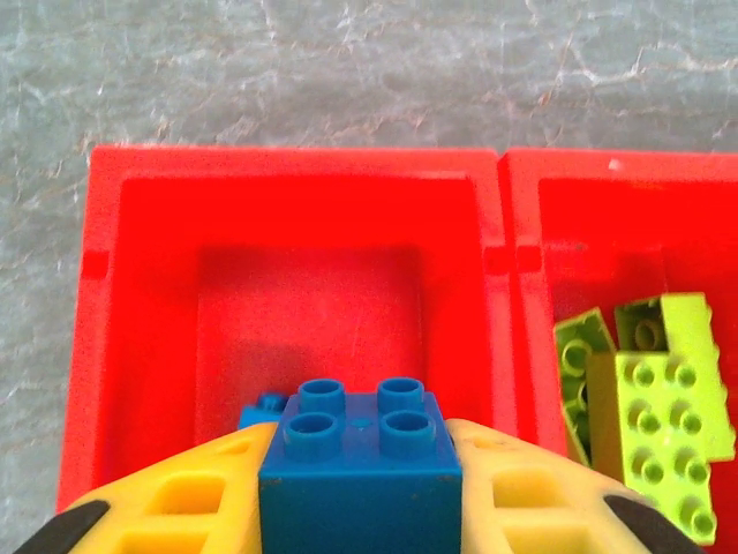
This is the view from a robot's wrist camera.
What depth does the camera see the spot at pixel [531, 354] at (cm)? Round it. 13 cm
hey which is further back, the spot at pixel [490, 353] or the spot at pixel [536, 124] the spot at pixel [536, 124]
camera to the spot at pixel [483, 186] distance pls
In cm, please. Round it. 14 cm
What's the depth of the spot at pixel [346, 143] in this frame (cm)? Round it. 22 cm
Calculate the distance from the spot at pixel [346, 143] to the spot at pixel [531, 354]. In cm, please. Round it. 14 cm
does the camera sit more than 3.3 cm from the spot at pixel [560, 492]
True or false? true
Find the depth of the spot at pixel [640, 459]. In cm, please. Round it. 16 cm
